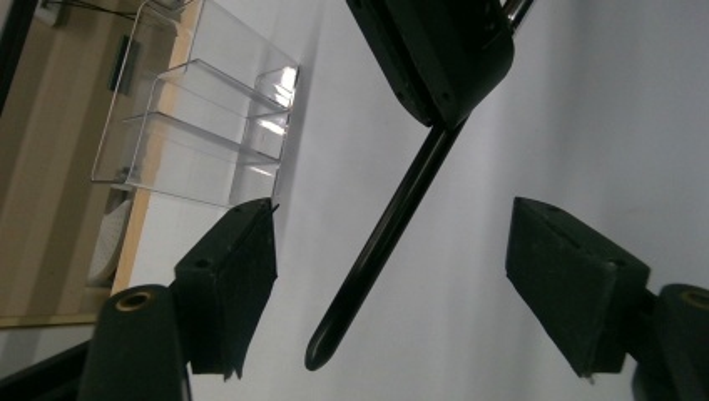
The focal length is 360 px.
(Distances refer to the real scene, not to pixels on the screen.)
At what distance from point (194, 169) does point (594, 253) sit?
21.3 centimetres

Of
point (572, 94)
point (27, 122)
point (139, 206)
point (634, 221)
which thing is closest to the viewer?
point (634, 221)

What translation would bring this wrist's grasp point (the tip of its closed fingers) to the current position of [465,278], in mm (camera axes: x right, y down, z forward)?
(44, 32, 63)

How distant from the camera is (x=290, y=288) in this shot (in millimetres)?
246

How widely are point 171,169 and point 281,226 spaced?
84 millimetres

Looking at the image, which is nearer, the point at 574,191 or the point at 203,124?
the point at 574,191

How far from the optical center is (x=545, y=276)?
82 mm

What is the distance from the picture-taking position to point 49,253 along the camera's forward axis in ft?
3.796

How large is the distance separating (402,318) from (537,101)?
0.421ft

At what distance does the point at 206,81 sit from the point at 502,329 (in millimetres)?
217

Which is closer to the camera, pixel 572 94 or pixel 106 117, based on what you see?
pixel 572 94

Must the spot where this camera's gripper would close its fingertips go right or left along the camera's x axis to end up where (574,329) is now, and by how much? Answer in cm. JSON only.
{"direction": "right", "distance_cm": 3.4}

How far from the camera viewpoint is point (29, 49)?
1105mm

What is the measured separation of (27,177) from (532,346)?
1.454 meters

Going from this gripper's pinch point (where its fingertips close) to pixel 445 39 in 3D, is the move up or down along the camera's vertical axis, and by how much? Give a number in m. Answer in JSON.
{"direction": "up", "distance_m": 0.043}

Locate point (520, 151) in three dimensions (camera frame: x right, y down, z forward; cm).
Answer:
(8.0, -2.3, 17.3)

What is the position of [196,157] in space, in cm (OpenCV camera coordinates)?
(-9.7, -2.6, 22.3)

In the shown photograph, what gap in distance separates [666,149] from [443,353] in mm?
127

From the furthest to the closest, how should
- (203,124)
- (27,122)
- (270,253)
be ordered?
(27,122) > (203,124) > (270,253)

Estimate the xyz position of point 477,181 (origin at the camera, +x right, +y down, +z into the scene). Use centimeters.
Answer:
(6.3, -0.9, 18.3)

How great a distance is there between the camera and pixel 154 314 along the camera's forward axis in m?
0.060

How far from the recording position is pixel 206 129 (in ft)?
0.745

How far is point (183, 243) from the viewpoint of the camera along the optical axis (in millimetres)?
339

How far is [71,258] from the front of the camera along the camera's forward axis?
1.206 metres

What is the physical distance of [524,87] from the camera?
17.9 cm

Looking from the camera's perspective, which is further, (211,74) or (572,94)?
(211,74)

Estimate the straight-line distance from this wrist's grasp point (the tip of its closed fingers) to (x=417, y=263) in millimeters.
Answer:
88
